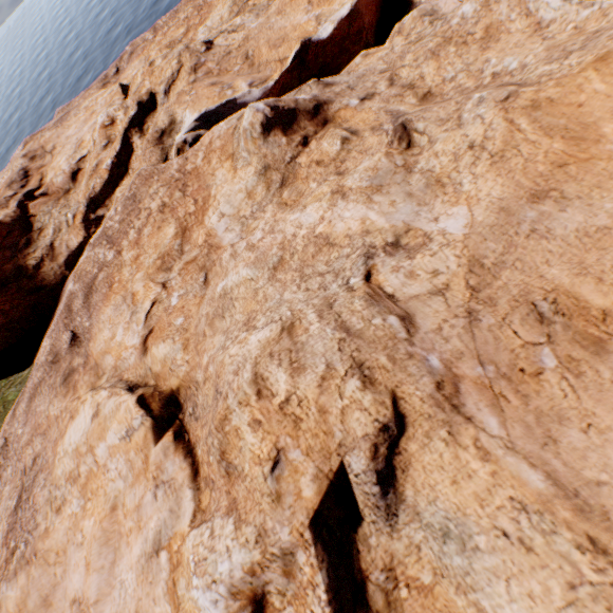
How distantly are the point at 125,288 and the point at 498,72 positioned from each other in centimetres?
2447

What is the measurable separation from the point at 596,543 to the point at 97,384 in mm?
22132

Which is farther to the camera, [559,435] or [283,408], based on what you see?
[283,408]

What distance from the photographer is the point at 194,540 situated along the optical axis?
39.3ft

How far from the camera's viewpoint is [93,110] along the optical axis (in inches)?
1708

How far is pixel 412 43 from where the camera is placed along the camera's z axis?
2337 centimetres

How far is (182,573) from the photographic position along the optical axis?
1196 cm

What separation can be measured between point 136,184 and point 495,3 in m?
25.3

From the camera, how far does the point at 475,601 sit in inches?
357

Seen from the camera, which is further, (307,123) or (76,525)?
(307,123)

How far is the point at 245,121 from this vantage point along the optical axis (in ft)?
70.5

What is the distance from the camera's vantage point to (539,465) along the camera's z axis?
8915mm

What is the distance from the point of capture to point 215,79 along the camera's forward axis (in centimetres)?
3194

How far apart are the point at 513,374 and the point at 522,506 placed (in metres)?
3.83

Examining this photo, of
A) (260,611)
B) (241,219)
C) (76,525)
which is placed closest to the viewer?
(260,611)

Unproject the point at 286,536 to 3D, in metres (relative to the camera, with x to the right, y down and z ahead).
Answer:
(-0.63, 7.23, 10.39)

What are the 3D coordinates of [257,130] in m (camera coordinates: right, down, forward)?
(-3.08, -10.85, 21.19)

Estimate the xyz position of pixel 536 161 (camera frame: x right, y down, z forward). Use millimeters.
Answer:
(8480, -5347, 12940)

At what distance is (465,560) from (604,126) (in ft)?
49.5

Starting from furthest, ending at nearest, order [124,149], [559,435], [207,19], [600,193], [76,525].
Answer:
[207,19] → [124,149] → [76,525] → [600,193] → [559,435]

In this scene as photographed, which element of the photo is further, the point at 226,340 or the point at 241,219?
the point at 241,219

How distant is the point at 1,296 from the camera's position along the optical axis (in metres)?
28.8

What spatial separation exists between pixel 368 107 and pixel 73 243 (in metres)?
29.3
